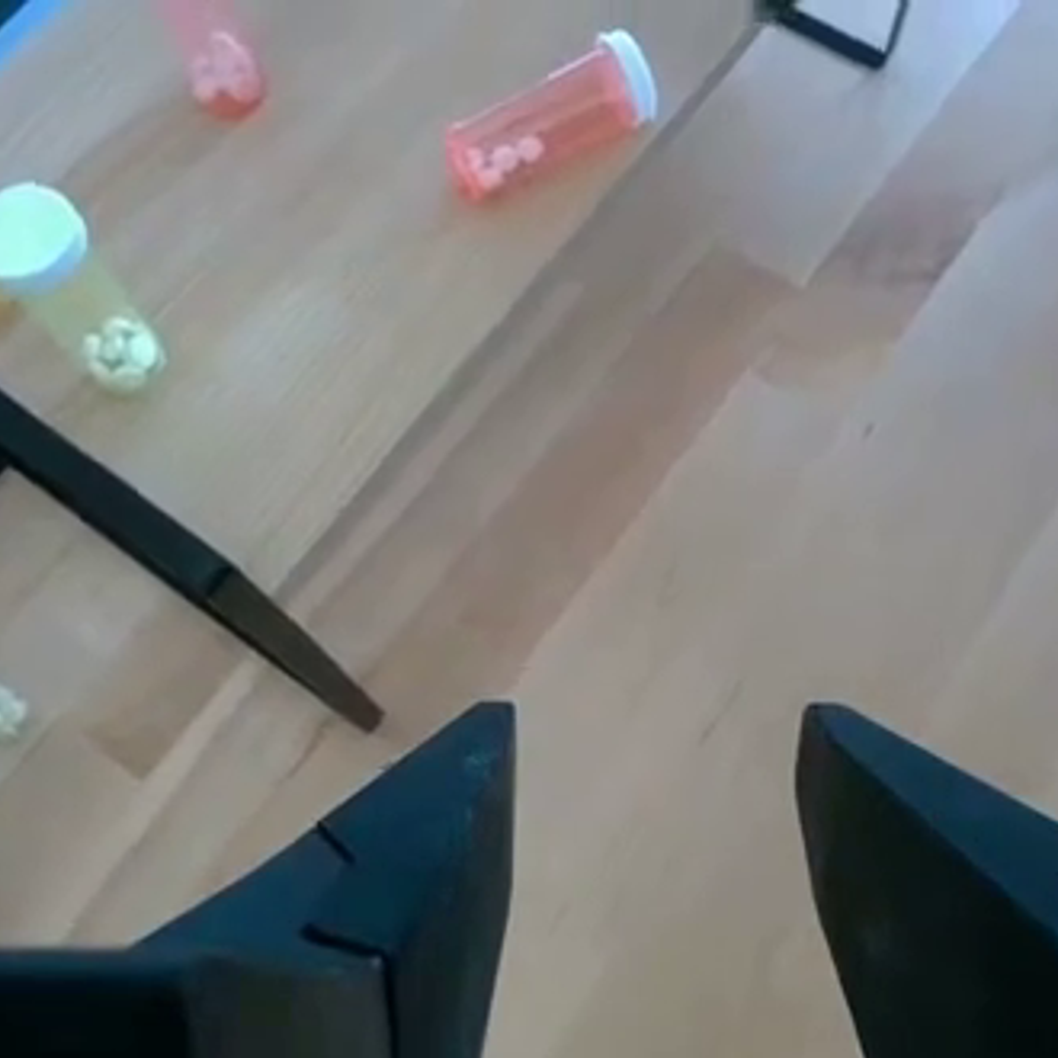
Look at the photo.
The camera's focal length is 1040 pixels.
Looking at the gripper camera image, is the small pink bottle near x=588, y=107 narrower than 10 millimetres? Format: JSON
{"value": false}
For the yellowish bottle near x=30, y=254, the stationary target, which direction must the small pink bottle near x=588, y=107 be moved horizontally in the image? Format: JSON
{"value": "left"}
